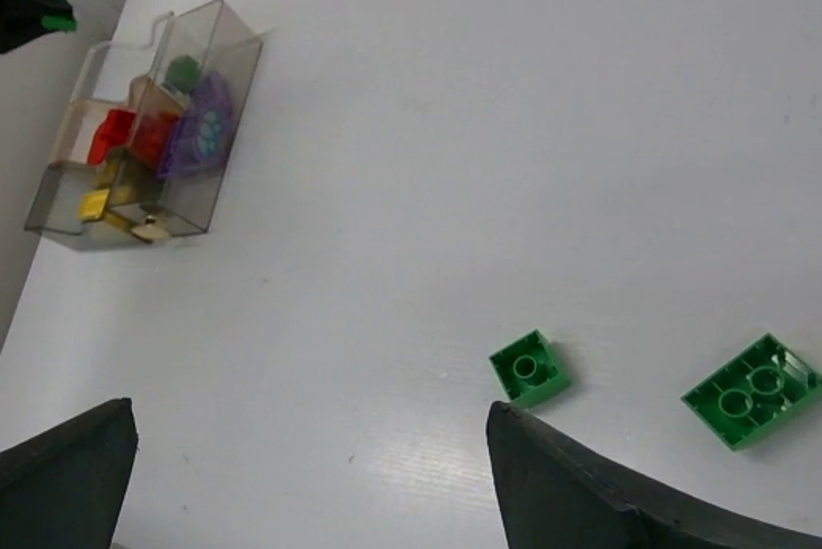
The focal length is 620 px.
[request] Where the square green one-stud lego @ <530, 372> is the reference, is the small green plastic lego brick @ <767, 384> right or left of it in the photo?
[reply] Right.
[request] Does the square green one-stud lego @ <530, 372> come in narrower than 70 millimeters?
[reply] Yes.
